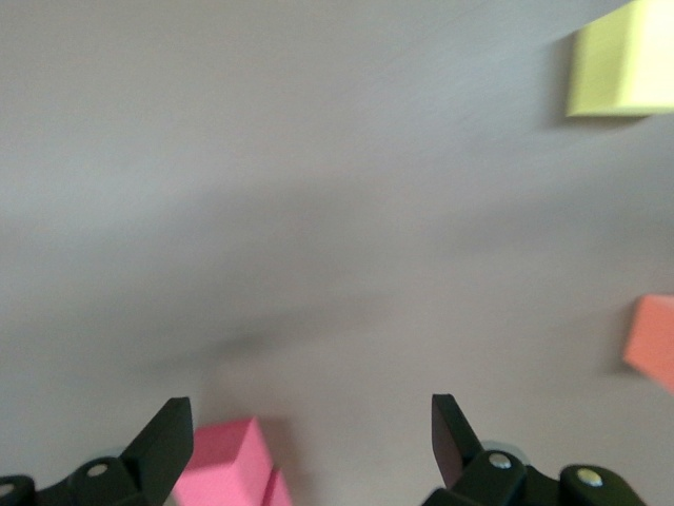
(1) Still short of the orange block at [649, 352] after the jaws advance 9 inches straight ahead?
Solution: Nope
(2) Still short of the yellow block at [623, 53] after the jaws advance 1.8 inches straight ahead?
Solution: Yep
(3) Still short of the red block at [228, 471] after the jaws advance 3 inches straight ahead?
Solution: Yep
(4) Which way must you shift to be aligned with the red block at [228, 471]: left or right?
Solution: Left, as far as I can tell.
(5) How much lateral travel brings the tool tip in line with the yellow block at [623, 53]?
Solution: 19.3 centimetres right to line up with the yellow block at [623, 53].
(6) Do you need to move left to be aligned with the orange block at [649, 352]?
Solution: Nope
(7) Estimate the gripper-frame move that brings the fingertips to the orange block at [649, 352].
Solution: In the end effector's own frame, reaching the orange block at [649, 352] takes a move of 26.5 centimetres right, 3.9 centimetres down and 16.0 centimetres forward.
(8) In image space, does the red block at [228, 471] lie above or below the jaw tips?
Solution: The red block at [228, 471] appears below the jaw tips in the photo.
